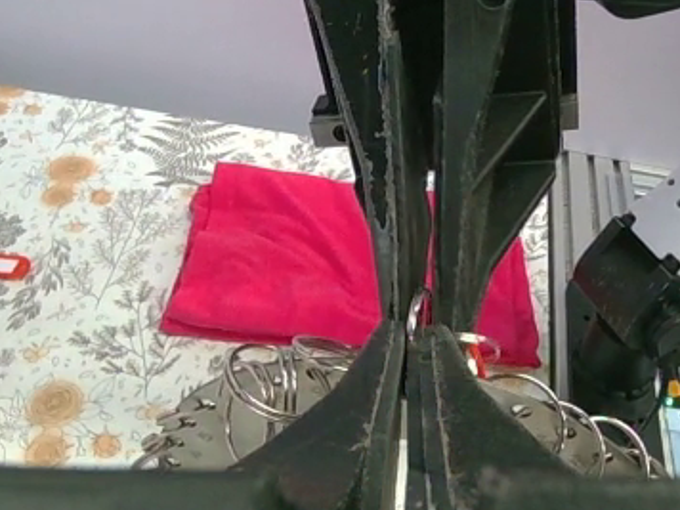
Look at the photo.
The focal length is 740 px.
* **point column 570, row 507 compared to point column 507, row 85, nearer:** point column 570, row 507
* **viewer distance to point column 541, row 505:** 32 mm
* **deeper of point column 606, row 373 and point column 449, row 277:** point column 606, row 373
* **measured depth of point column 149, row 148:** 795 mm
